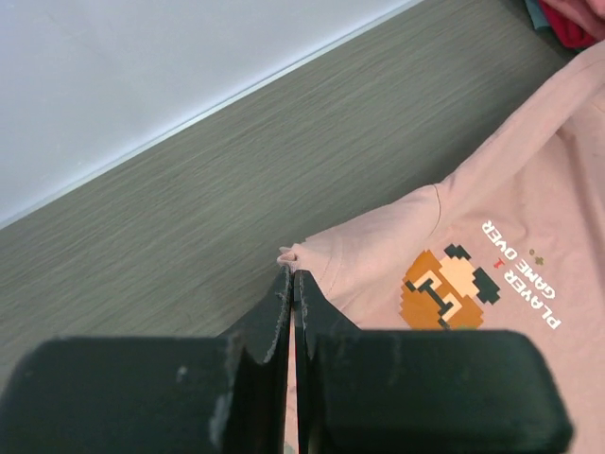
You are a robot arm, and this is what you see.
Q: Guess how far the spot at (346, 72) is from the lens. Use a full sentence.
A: Seen from the camera, the spot at (346, 72) lies at a depth of 50.3 cm.
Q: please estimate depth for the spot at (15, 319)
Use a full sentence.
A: The estimated depth of the spot at (15, 319) from the camera is 41.2 cm.
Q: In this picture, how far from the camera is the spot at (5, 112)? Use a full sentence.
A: Along the camera's viewing axis, the spot at (5, 112) is 33.6 cm out.
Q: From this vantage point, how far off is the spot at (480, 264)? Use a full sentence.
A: The camera is separated from the spot at (480, 264) by 43.4 cm.
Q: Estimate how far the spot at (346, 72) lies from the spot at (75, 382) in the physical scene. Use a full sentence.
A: From the spot at (75, 382) to the spot at (346, 72) it is 52.9 cm.
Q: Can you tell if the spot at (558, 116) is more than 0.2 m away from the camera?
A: Yes
